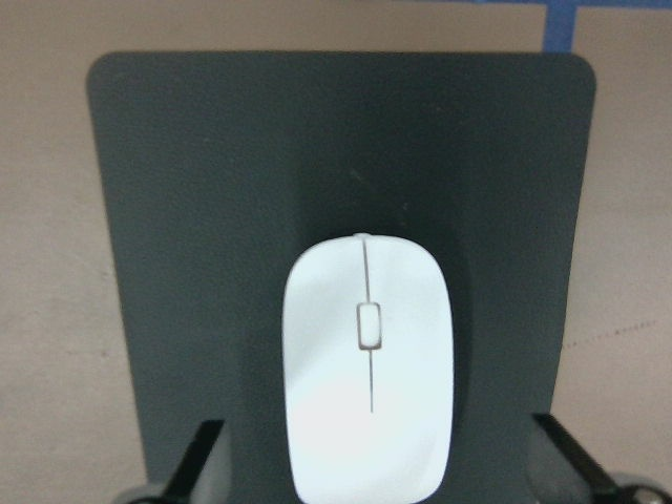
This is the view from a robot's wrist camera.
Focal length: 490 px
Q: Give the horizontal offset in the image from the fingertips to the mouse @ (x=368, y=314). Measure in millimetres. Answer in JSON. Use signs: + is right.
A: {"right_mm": -2}
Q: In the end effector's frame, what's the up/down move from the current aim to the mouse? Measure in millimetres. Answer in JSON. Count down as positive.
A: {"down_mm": -38}
